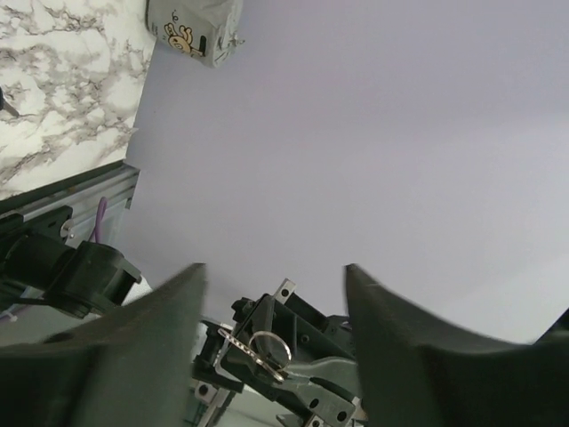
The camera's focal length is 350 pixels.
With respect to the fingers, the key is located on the left.
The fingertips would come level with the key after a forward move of 22 cm.
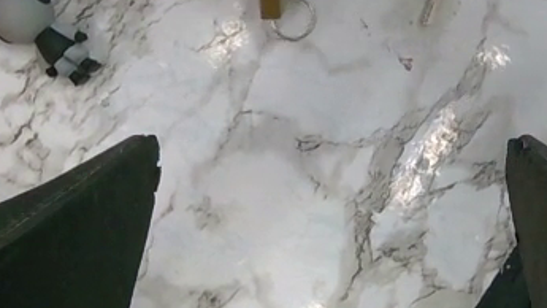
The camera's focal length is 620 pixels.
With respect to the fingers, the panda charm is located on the left.
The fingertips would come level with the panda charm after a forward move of 12 cm.
